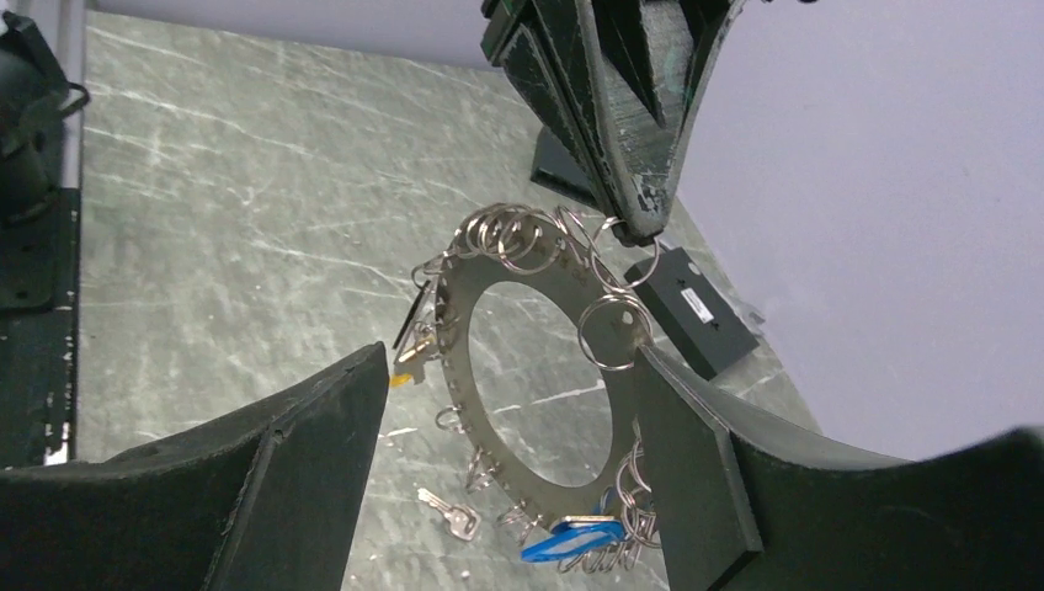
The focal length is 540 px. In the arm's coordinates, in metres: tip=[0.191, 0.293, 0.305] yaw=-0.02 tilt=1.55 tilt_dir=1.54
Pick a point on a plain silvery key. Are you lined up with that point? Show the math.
Plain silvery key: at (462, 517)
Where the gripper would land if lowered straight down: (347, 569)
Error right in the picture ≈ 0.077 m
Error up in the picture ≈ 0.043 m
Picture right, in the arm's axes = (cos(yaw), sin(yaw)) = (cos(-0.02), sin(-0.02)) = (1.000, -0.020)
Picture up, in the arm's axes = (-sin(yaw), cos(yaw)) = (0.020, 1.000)
Move = error right × picture right + error up × picture up = 0.077 × (1.000, -0.020) + 0.043 × (0.020, 1.000) = (0.078, 0.041) m
Goal = tip + move = (0.191, 0.293) + (0.078, 0.041) = (0.269, 0.334) m
Distance to move = √(0.078² + 0.041²) = 0.088 m
Lined up (within 0.02 m)? 0.088 ≥ 0.02, so no
